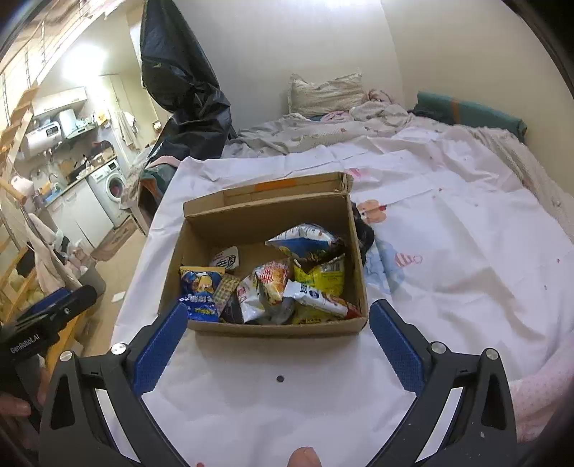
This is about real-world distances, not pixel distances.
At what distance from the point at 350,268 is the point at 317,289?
0.210 feet

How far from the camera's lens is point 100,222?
6.787 ft

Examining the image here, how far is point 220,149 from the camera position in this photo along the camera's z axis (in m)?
0.84

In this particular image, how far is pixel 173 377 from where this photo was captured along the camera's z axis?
0.27 meters

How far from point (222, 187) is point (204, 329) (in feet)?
1.66

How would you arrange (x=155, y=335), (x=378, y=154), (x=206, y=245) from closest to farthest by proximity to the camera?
(x=155, y=335), (x=206, y=245), (x=378, y=154)

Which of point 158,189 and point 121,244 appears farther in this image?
point 121,244

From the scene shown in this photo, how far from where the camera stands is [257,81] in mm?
1338

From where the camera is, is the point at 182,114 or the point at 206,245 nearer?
the point at 206,245

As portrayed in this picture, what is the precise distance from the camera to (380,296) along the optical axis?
0.31 meters

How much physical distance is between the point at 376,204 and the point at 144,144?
3.53 meters

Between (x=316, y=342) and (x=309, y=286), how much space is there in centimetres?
8.3

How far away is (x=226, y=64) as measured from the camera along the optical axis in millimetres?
1251

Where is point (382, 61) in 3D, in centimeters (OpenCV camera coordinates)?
(81.2, -137.6, 116.3)

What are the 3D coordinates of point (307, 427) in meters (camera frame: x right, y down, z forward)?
(0.035, 0.220, 0.188)

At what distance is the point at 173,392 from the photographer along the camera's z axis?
25.0 cm

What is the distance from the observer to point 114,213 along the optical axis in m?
2.27

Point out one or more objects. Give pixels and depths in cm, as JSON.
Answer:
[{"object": "open brown cardboard box", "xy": [272, 219], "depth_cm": 36.3}]
